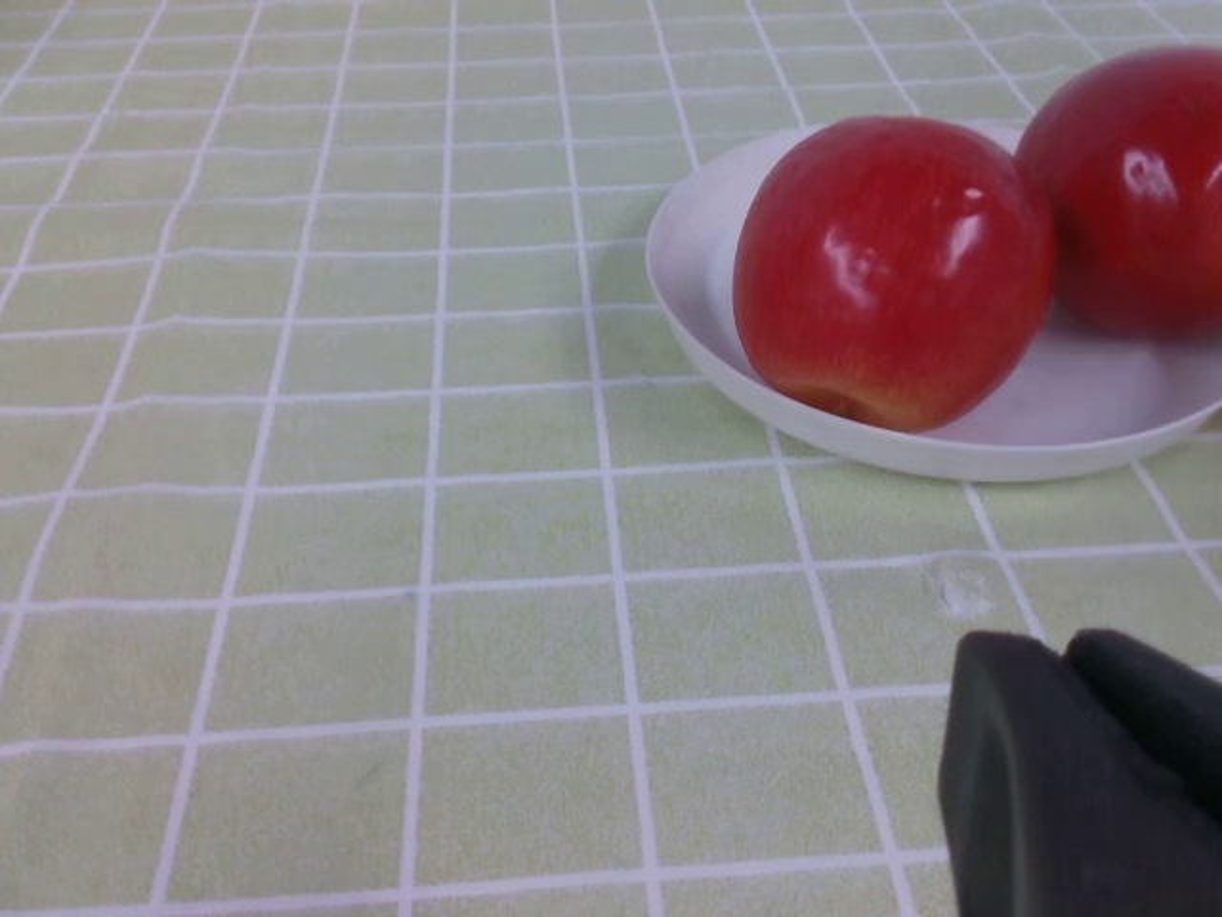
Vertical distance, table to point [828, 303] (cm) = 5.3
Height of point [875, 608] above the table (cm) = 0.0
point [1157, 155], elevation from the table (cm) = 6.8
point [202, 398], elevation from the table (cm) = 0.0
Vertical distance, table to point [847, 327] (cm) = 4.9
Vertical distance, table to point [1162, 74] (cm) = 8.0
